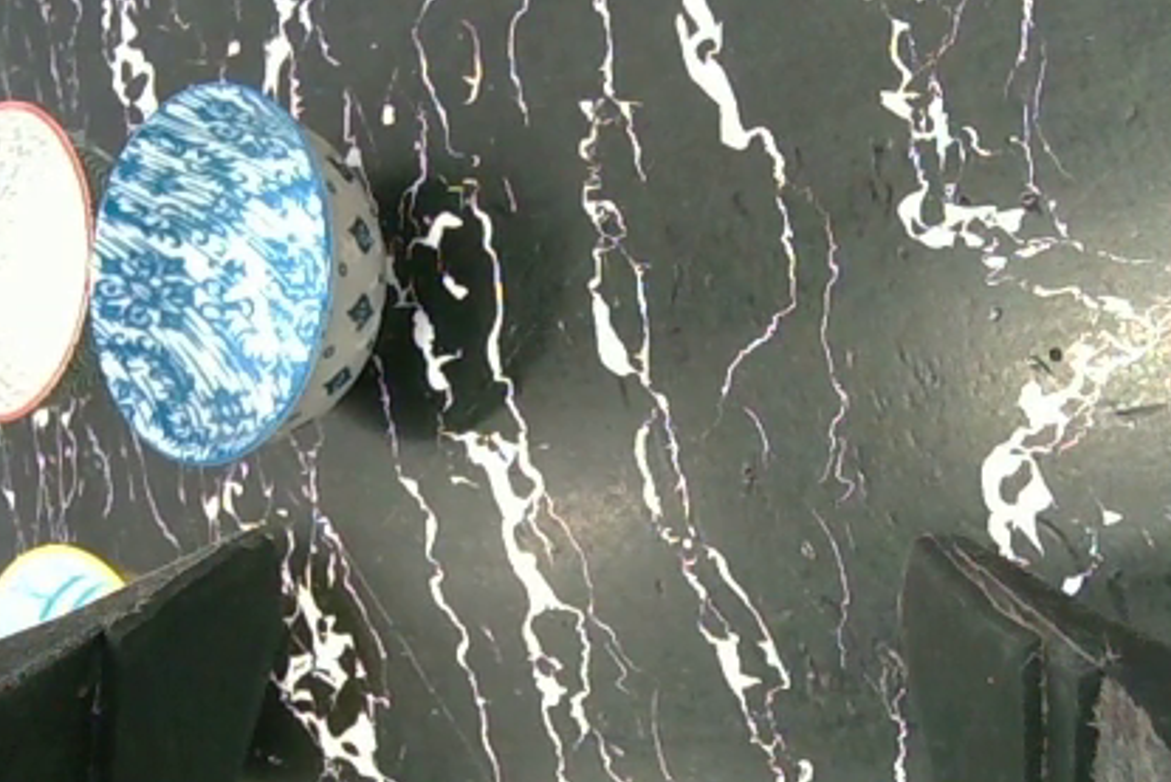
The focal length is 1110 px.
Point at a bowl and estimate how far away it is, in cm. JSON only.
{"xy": [238, 297], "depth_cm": 39.4}
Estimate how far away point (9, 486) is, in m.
0.506
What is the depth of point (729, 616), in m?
0.310
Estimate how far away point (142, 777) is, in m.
0.105
